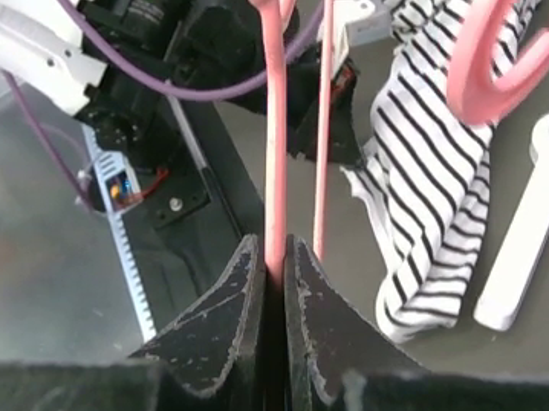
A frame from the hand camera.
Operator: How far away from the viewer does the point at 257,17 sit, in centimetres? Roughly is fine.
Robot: 43 centimetres
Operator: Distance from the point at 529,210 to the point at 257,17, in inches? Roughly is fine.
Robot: 11 inches
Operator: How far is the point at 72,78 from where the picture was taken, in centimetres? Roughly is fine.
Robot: 55 centimetres
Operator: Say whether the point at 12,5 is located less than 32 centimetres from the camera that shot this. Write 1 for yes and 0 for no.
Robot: 0
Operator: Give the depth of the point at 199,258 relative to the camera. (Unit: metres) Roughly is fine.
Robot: 0.63 metres
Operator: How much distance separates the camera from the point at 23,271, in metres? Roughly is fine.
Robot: 0.71 metres
